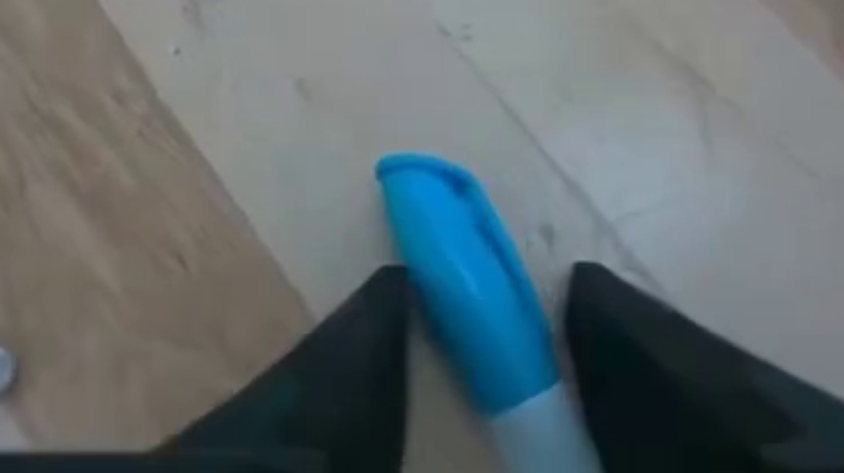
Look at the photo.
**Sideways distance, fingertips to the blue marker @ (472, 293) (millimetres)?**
Left by 4 mm

